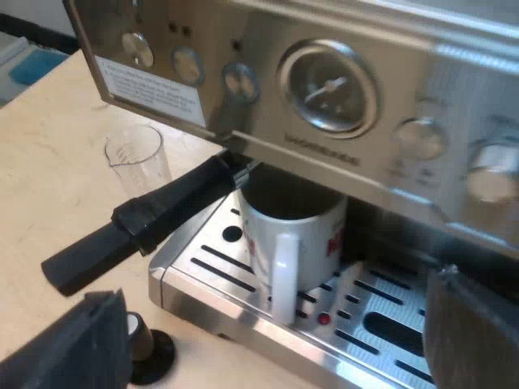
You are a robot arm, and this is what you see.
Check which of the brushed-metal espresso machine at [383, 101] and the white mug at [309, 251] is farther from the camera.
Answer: the white mug
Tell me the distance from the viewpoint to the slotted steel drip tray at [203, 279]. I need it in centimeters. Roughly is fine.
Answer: 42 cm
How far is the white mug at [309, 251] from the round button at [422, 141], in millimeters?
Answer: 178 mm
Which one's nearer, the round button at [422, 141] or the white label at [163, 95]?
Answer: the round button
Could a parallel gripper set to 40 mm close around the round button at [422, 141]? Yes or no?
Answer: yes
